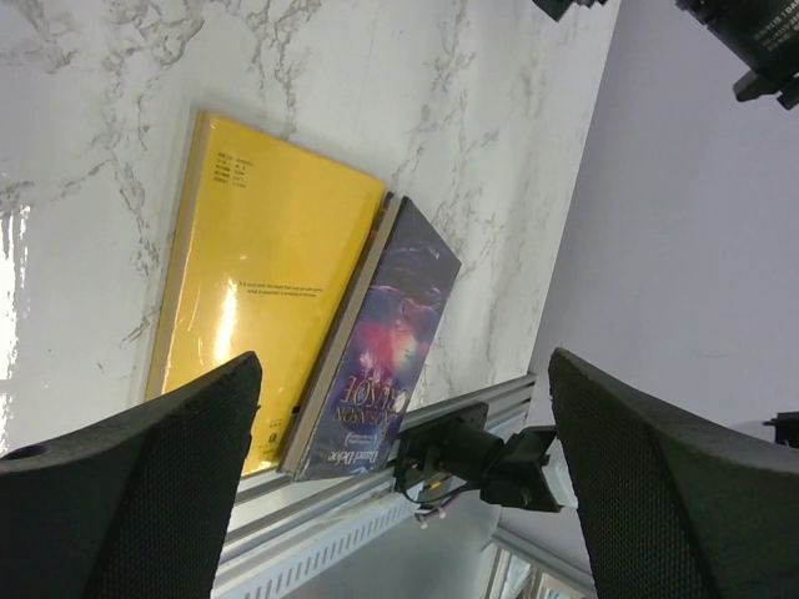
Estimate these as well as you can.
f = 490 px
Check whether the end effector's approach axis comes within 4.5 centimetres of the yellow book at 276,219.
No
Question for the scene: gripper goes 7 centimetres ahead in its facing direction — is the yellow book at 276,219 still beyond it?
Yes
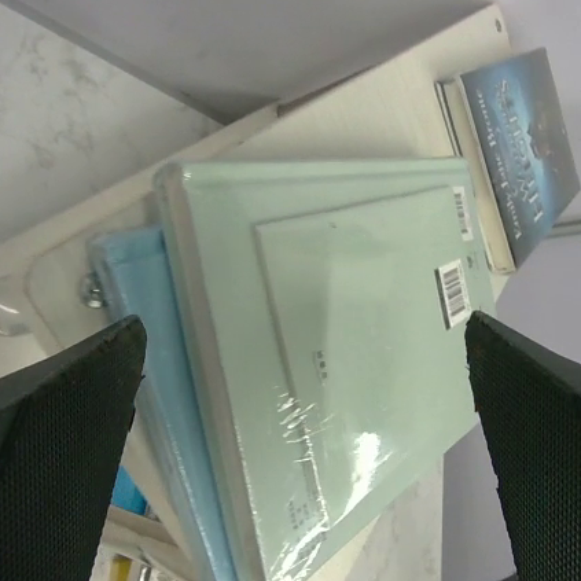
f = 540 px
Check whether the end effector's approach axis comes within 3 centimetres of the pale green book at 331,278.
No
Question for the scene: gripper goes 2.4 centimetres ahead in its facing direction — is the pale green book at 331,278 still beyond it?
Yes
